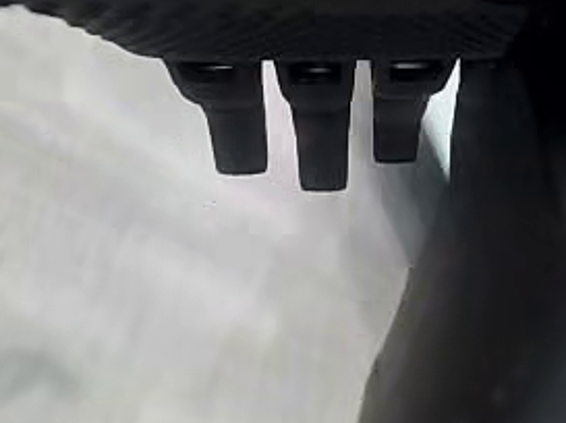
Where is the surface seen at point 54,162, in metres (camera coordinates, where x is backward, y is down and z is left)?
(-0.523, -0.040, 0.175)

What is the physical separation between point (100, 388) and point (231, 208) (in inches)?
7.25

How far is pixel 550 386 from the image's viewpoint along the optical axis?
0.06 meters

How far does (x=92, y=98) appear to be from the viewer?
55.1 centimetres

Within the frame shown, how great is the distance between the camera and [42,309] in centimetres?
49.6

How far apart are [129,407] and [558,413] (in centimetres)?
49.2

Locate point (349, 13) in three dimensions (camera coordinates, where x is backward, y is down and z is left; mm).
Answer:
(-69, -22, -7)

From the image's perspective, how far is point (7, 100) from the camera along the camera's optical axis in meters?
0.51

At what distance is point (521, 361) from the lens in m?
0.06

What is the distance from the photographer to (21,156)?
509mm

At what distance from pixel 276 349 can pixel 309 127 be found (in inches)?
18.77

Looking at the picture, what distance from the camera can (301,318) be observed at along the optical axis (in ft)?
2.07

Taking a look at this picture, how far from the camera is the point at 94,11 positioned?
0.07 metres

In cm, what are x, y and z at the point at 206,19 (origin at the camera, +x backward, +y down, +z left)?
(-7.4, -2.3, 0.9)

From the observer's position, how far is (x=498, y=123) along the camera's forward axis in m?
0.07

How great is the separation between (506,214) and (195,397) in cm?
51.6

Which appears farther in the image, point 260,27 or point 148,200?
point 148,200

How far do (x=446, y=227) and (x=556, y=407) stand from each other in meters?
0.03
